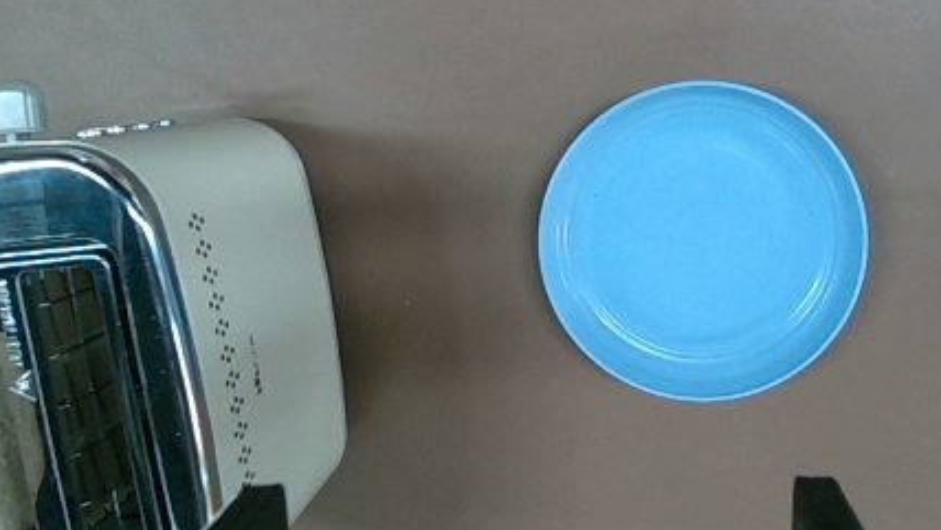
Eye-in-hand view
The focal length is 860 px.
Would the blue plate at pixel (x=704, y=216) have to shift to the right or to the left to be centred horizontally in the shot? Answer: Left.
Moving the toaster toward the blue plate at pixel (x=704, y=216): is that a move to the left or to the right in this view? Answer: Right.
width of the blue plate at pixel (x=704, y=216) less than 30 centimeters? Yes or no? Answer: Yes.
